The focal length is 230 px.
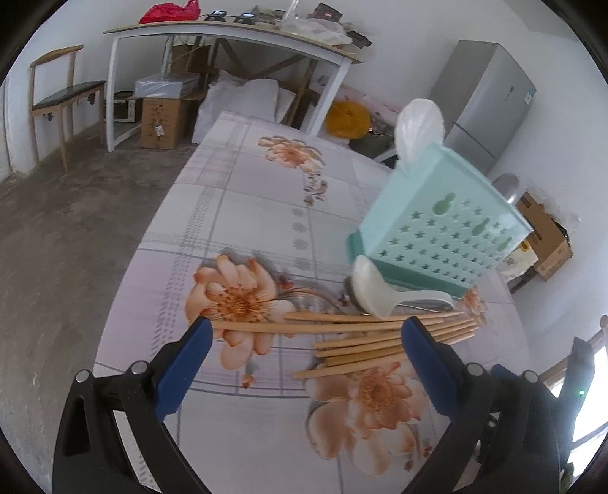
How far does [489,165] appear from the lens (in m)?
1.402

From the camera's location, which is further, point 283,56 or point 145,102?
point 283,56

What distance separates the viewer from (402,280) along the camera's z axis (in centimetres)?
23.2

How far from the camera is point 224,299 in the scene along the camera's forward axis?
0.524ft

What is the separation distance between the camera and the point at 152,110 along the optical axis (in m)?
0.833

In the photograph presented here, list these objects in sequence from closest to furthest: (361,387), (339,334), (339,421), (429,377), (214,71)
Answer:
(429,377) < (339,421) < (361,387) < (339,334) < (214,71)

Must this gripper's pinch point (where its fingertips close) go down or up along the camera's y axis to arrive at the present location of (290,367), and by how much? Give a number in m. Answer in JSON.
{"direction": "down", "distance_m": 0.040}

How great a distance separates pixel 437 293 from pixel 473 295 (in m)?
0.149

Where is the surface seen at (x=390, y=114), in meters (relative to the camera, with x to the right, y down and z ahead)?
(0.707, -1.155, 1.568)

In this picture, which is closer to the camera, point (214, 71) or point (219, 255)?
point (219, 255)

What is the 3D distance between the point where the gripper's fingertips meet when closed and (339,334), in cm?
6.0

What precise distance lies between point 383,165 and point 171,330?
1.664 ft

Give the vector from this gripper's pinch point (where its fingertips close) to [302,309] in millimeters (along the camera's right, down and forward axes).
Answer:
(-1, 6, 49)

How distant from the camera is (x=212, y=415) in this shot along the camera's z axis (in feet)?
0.344

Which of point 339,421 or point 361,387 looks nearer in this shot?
point 339,421

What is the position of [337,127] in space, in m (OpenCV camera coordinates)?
(0.226, -0.888, 1.426)

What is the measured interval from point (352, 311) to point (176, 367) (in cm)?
15.4

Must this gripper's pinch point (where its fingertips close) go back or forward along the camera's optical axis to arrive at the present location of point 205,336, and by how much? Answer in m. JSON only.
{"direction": "back", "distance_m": 0.038}

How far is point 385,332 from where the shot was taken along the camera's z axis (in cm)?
19.1

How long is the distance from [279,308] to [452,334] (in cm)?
19.6

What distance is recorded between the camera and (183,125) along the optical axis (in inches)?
40.49

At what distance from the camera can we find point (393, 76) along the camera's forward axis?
1467mm

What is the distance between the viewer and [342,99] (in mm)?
1448

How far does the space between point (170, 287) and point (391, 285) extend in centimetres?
20.7

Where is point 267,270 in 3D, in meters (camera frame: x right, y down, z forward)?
(-0.030, 0.012, 0.191)

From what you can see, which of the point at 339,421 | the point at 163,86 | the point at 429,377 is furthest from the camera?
the point at 163,86

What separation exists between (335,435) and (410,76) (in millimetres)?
2331
